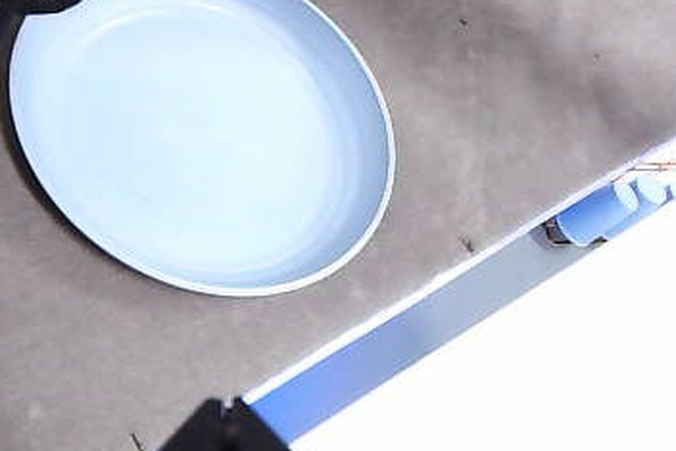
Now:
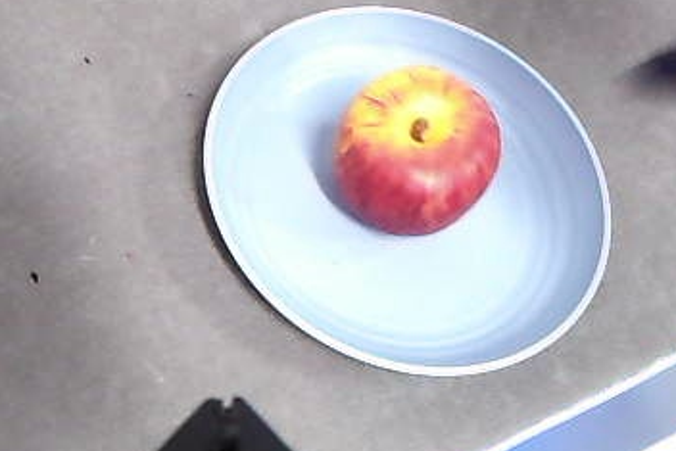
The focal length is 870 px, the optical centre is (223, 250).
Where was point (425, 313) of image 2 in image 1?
[233, 242]
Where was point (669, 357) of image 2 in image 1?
[447, 273]
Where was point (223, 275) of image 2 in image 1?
[37, 213]
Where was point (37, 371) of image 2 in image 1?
out of view
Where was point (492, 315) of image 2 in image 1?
[294, 241]
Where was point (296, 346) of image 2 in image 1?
[112, 279]
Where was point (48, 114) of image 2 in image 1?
out of view
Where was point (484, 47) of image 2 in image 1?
out of view
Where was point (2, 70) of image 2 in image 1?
out of view
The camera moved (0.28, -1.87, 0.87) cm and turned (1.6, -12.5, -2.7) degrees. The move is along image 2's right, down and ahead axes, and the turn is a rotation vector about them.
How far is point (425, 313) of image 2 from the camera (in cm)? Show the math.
Same point in image 1: (233, 242)
Lens distortion: small
Corrected for the turn = (233, 242) rotated by (-1.6, 12.5, 2.7) degrees = (426, 272)
Disparity in y = 272 − 313 = -41 px
Pixels from centre = 272 − 250 = 22 px
Depth = (focal length × move down − pixels from centre × move ahead) ÷ disparity = (870 × (-1.87) − 22 × 0.87) ÷ (-41) = (-1626.9 − 19.14) ÷ (-41) = -1646.04 ÷ (-41) = 40.1 cm
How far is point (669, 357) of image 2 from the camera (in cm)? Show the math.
Same point in image 1: (447, 273)
Lens distortion: small
Corrected for the turn = (447, 273) rotated by (-1.6, 12.5, 2.7) degrees = (663, 317)
Disparity in y = 317 − 357 = -40 px
Pixels from centre = 317 − 250 = 67 px
Depth = (focal length × move down − pixels from centre × move ahead) ÷ disparity = (870 × (-1.87) − 67 × 0.87) ÷ (-40) = (-1626.9 − 58.29) ÷ (-40) = -1685.19 ÷ (-40) = 42.1 cm
